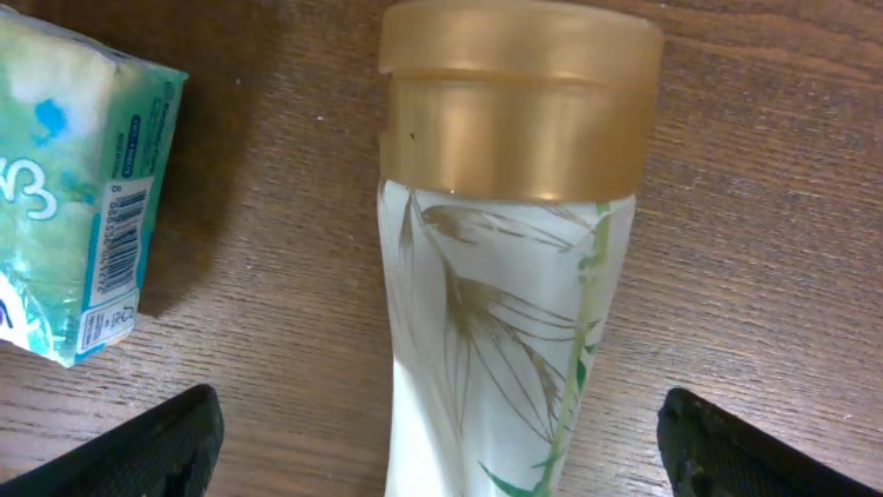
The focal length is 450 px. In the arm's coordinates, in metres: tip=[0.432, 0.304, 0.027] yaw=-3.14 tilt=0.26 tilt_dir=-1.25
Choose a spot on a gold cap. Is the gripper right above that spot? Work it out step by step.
Gold cap: at (526, 76)
Going straight down, the gripper lands at: (436, 411)
Offset right in the picture ≈ 0.016 m
Offset up in the picture ≈ 0.068 m
Picture right, in the arm's axes = (cos(yaw), sin(yaw)) = (cos(-3.14), sin(-3.14)) = (-1.000, -0.002)
Picture up, in the arm's axes = (-sin(yaw), cos(yaw)) = (0.002, -1.000)
Move = offset right × picture right + offset up × picture up = 0.016 × (-1.000, -0.002) + 0.068 × (0.002, -1.000) = (-0.016, -0.068) m
New position = tip + move = (0.432, 0.304) + (-0.016, -0.068) = (0.416, 0.236) m
Length of the move = √((-0.016)² + (-0.068)²) = 0.070 m
Lined up (within 0.02 m)? 0.070 ≥ 0.02, so no
